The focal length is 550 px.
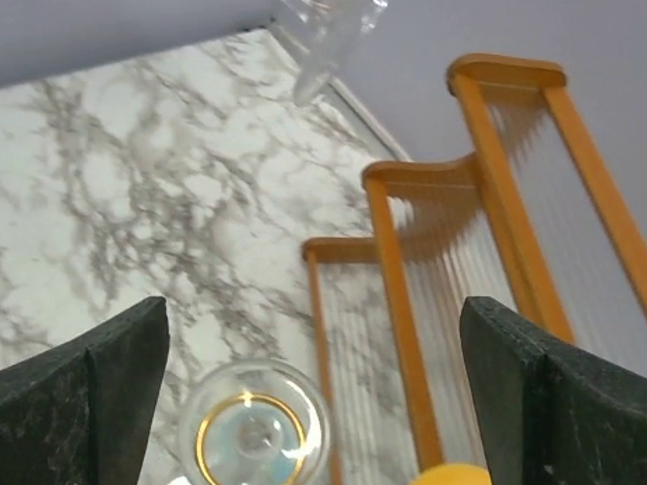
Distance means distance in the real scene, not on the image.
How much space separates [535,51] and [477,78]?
0.17 m

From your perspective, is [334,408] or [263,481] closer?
[263,481]

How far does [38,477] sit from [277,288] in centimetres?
55.8

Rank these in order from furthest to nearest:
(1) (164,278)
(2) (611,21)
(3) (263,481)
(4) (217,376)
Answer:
(1) (164,278)
(2) (611,21)
(4) (217,376)
(3) (263,481)

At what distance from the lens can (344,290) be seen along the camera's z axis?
25.86 inches

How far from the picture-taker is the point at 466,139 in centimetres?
70.5

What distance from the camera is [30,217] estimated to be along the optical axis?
0.64 m

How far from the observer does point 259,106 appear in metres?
0.81

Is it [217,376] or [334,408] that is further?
[334,408]

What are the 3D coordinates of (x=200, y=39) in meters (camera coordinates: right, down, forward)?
(-0.199, -0.329, 0.894)

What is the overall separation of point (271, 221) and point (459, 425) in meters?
0.33

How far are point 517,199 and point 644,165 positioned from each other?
231 mm

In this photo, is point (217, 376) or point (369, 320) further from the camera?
point (369, 320)

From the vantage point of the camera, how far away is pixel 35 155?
0.68 metres

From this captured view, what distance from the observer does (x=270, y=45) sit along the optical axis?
895 mm

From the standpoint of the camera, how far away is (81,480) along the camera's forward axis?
0.322 ft

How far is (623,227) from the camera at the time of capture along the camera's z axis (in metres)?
0.39

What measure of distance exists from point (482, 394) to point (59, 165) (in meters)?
0.67

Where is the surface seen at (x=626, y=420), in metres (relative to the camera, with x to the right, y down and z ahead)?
(0.038, 0.022, 0.067)

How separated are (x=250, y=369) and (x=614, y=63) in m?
0.46

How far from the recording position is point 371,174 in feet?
1.78

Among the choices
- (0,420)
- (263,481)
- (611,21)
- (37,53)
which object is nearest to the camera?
(0,420)

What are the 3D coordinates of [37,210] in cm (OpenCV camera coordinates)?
(-33.1, -3.7, 64.1)
